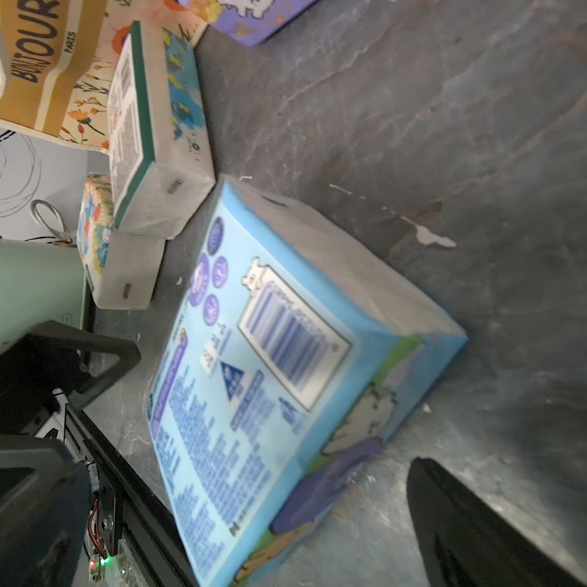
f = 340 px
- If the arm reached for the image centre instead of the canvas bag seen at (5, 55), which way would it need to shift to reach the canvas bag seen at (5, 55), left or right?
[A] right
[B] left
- B
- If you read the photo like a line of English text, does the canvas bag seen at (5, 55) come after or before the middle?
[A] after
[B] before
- B
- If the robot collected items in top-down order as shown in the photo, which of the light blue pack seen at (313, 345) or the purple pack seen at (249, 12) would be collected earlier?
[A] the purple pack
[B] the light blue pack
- A
